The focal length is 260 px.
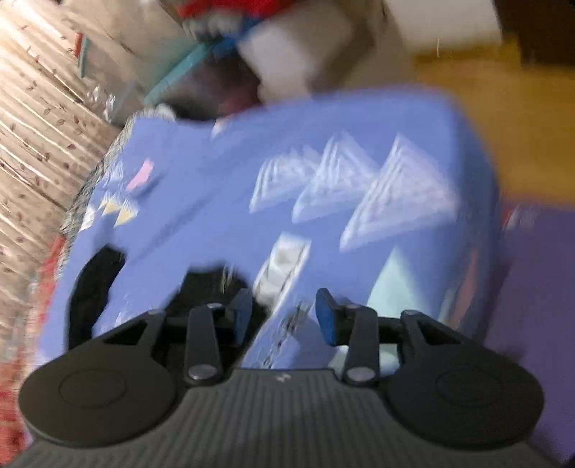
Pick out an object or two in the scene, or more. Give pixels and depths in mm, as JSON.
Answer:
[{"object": "pants", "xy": [90, 284], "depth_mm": 440}]

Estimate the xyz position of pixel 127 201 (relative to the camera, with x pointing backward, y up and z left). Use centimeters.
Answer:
(-49.1, 4.5, 32.6)

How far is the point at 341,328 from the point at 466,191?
14.4 cm

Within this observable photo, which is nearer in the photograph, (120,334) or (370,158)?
(120,334)

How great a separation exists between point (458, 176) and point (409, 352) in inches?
5.99

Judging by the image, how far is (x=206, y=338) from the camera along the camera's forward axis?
68mm

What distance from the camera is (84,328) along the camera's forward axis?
410 millimetres

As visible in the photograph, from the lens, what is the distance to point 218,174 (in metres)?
0.35

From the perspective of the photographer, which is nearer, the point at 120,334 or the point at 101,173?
the point at 120,334

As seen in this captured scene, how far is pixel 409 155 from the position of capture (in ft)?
0.62

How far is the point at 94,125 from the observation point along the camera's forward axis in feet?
3.24

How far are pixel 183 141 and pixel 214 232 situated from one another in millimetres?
298

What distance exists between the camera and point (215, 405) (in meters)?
0.04

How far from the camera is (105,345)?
0.05 metres

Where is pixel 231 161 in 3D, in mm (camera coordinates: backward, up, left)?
(-352, 84, 66)

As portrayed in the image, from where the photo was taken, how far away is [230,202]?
298 mm

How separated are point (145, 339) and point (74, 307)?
1.884 feet

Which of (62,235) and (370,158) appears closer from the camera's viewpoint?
(370,158)
